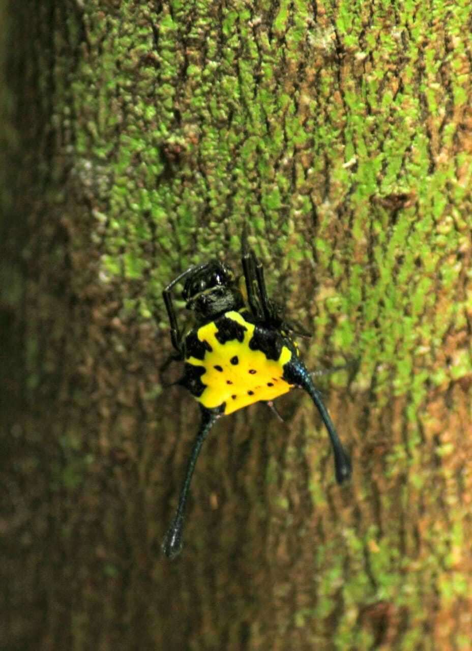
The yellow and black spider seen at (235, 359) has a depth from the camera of 8 centimeters.
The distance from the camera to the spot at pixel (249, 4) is 8 centimeters.
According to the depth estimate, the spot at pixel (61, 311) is 9 centimeters from the camera.
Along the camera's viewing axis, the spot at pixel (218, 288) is 8 centimeters out.
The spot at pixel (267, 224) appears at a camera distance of 8 centimeters.
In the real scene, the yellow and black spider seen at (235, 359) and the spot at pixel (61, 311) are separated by 2 centimeters, point to point.
